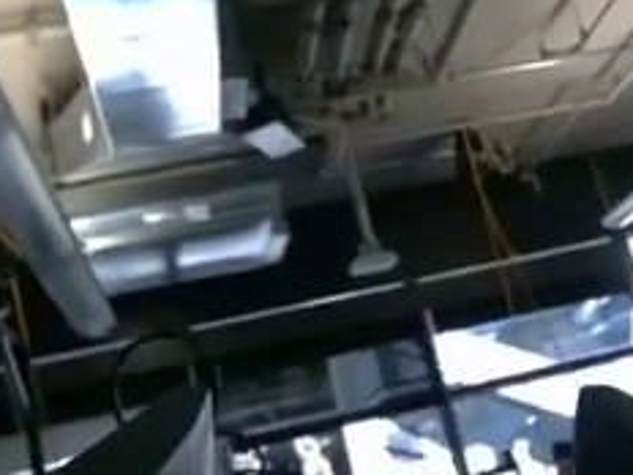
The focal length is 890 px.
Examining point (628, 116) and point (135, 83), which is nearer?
point (135, 83)

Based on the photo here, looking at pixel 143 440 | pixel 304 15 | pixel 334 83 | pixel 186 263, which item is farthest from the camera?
pixel 186 263

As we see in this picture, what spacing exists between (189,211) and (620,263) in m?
2.30

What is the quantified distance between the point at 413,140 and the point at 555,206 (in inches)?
39.44

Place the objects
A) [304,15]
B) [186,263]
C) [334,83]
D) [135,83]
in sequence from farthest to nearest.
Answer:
[186,263], [334,83], [304,15], [135,83]

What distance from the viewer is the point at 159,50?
106.53 inches

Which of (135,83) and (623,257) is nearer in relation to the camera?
(135,83)

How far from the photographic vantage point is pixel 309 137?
12.993ft

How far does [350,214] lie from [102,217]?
1.33 metres

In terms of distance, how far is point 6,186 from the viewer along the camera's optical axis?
266.7 centimetres

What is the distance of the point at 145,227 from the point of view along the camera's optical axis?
4.03 metres

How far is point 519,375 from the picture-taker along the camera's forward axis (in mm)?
4458

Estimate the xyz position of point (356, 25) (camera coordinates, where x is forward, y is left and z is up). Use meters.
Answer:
(3.398, -0.152, 0.800)

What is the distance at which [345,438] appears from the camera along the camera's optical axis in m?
4.29

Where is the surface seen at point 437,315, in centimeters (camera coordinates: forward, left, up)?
(455.6, -62.8, -40.2)

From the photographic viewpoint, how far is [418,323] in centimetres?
452.7

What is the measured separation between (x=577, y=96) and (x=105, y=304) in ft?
7.86

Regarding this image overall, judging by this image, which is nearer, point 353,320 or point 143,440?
point 143,440

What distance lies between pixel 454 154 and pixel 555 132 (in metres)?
0.53

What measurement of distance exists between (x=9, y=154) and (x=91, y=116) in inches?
29.72

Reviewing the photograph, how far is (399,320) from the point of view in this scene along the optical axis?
14.855ft

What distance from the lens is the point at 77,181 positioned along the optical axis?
12.195 ft

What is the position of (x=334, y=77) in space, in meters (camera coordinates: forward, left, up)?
(3.696, -0.075, 0.657)
